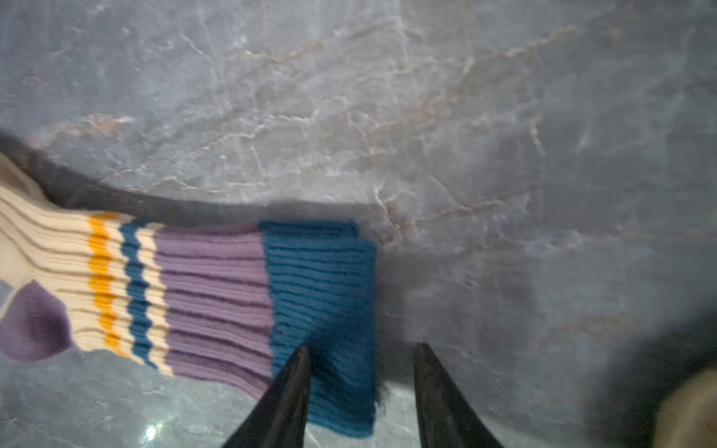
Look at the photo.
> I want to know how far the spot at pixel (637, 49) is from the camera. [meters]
About 0.067 meters
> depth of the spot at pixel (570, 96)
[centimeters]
About 7.3 centimeters
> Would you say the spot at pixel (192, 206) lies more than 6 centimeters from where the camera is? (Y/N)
Y
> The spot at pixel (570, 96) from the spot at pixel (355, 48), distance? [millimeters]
About 68 millimeters
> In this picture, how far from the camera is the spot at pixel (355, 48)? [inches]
About 3.5 inches
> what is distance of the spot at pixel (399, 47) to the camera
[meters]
About 0.084 meters
